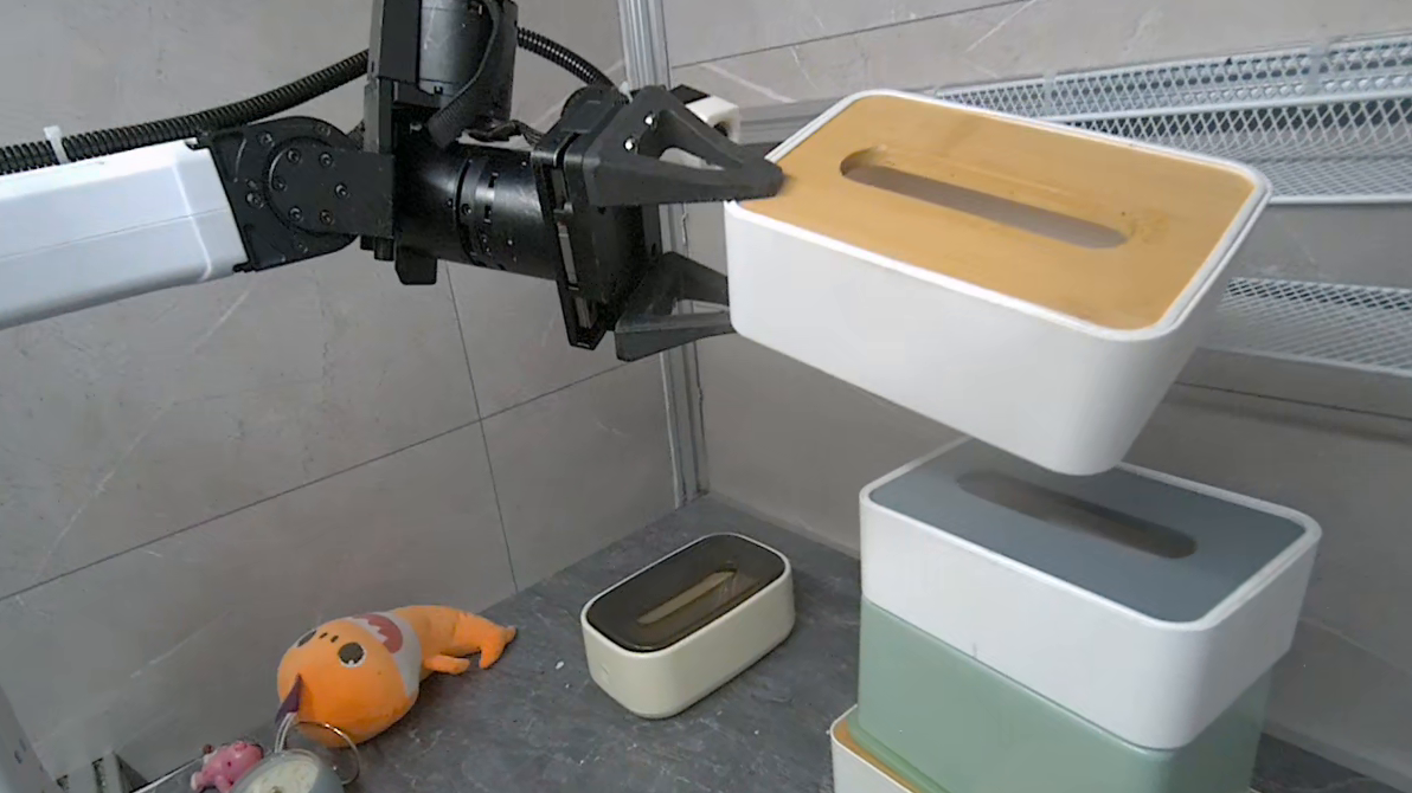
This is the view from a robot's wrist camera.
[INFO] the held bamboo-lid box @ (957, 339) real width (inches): 6.6
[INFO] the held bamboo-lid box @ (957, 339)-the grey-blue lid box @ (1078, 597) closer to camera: held bamboo-lid box
